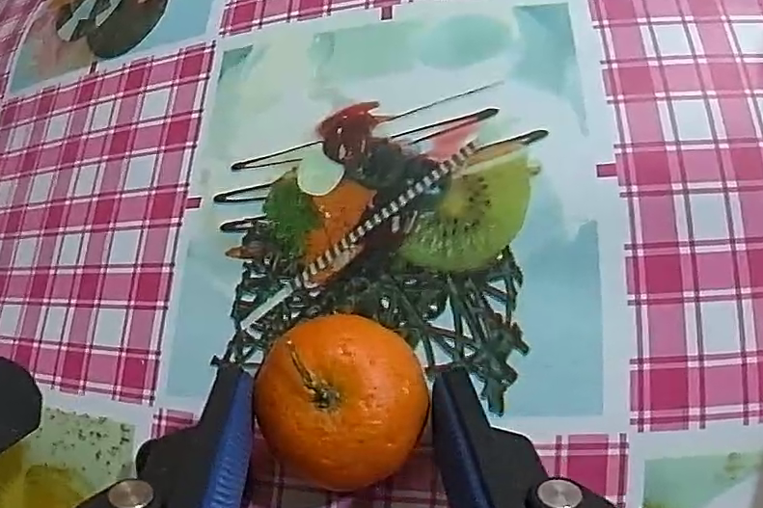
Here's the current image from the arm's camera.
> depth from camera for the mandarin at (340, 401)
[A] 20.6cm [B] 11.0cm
B
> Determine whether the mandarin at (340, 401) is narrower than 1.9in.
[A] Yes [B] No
A
